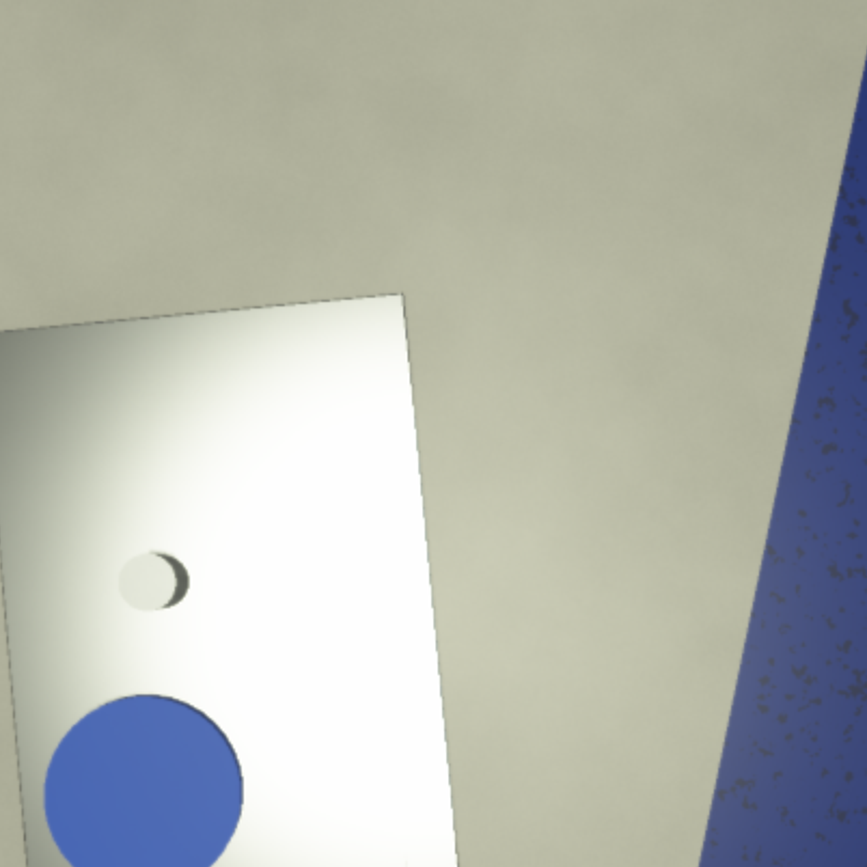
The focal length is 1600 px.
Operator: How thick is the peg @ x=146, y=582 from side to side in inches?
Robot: 0.5
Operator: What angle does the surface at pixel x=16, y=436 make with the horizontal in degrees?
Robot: 0
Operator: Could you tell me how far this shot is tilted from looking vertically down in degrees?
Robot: 5
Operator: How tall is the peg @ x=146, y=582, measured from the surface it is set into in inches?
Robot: 0.9
